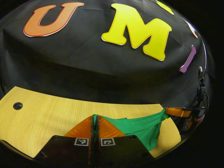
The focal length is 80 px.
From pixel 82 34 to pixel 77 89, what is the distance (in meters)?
0.268

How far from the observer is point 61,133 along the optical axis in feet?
0.459

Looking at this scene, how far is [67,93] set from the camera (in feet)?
0.992

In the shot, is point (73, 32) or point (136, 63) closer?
point (73, 32)

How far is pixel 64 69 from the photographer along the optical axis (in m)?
0.242

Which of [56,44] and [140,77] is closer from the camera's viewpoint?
[56,44]

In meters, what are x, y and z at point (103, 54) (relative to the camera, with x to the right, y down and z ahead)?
(-0.026, -0.124, 0.252)

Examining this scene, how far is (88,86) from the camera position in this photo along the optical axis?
0.312m

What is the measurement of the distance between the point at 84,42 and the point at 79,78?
16.5cm

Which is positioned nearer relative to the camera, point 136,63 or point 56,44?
point 56,44

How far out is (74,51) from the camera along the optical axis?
0.220 meters

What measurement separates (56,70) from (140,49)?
36.7 cm

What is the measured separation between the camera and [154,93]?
0.408m

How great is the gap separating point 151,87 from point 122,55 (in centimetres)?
26.8

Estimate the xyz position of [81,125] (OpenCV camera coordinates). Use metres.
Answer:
(-0.047, 0.079, 0.095)

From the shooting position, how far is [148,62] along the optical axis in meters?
0.306

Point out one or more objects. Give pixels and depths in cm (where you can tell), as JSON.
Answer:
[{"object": "green polo shirt", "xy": [135, 126]}, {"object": "wooden counter", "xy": [47, 116], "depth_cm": 15.9}]

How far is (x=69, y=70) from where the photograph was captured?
9.87 inches
